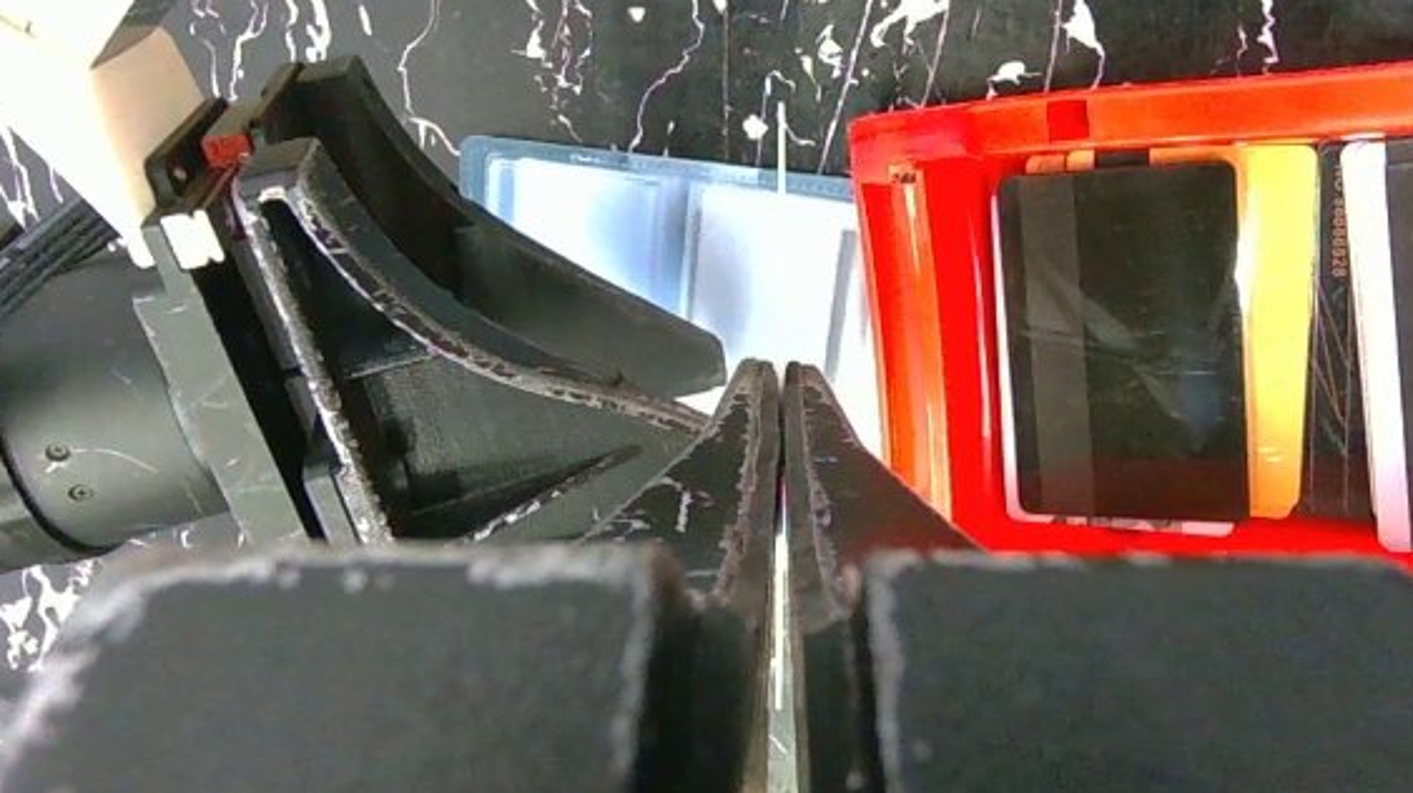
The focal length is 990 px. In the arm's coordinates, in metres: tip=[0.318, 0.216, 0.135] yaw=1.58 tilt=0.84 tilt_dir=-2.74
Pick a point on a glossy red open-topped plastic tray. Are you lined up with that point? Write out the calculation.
Glossy red open-topped plastic tray: at (939, 380)
Spot straight below the gripper: (931, 312)
Offset right in the image ≈ 0.002 m
Offset up in the image ≈ -0.016 m
Image right, in the arm's axes = (cos(yaw), sin(yaw)) = (cos(1.58), sin(1.58)) = (-0.009, 1.000)
Image up, in the arm's axes = (-sin(yaw), cos(yaw)) = (-1.000, -0.009)
Move = offset right × image right + offset up × image up = 0.002 × (-0.009, 1.000) + (-0.016) × (-1.000, -0.009) = (0.016, 0.002) m
Goal = tip + move = (0.318, 0.216) + (0.016, 0.002) = (0.334, 0.218) m
Length of the move = √(0.016² + 0.002²) = 0.016 m
Lined up (within 0.02 m)? 0.016 < 0.02, so yes
